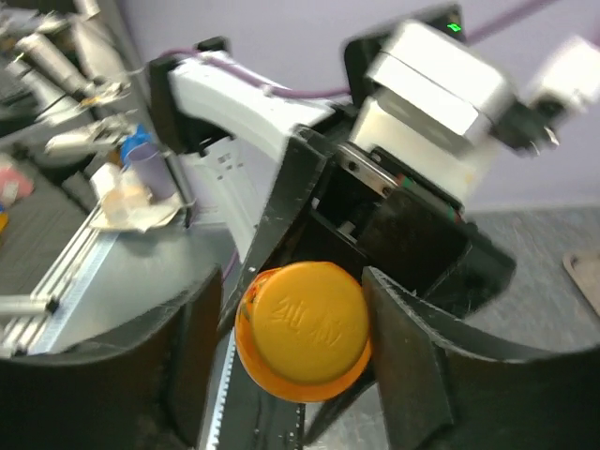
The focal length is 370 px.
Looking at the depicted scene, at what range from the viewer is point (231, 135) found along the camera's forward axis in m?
0.46

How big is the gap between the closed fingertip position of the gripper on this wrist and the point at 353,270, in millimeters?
55

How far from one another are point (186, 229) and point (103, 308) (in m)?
0.25

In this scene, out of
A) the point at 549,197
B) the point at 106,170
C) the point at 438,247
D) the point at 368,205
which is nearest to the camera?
the point at 438,247

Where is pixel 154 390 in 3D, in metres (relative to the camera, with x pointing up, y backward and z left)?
(-0.032, -0.071, 0.028)

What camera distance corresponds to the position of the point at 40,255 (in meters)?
2.08

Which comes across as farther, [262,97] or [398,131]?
[262,97]

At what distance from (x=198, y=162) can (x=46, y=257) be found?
6.812 feet

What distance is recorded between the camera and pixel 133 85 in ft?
2.25

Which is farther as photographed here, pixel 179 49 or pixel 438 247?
pixel 179 49

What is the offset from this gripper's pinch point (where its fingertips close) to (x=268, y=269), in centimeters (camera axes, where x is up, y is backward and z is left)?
(-0.2, -3.9, 1.3)

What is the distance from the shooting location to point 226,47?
412 millimetres

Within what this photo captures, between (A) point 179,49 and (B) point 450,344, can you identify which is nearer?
(B) point 450,344

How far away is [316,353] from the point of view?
116mm

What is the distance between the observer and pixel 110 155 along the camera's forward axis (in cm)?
123.8

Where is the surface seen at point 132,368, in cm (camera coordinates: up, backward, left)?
(-2.5, -6.2, 2.8)

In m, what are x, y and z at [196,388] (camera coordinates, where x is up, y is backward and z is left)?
(-0.045, -0.101, 0.028)

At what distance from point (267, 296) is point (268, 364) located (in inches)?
0.84

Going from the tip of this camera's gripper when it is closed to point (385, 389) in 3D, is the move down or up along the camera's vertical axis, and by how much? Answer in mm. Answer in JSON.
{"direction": "down", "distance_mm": 27}

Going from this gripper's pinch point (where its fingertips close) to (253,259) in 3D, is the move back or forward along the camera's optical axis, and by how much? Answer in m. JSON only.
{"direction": "forward", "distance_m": 0.038}

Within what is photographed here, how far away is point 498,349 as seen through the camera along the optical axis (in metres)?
0.07

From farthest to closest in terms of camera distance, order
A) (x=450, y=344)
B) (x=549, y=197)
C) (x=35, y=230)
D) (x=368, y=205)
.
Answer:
(x=35, y=230) > (x=549, y=197) > (x=368, y=205) > (x=450, y=344)

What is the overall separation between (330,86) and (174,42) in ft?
0.97

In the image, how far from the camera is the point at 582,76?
0.367 feet

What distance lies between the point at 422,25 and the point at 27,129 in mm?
559

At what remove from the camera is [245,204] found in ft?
1.65

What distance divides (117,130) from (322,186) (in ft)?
4.19
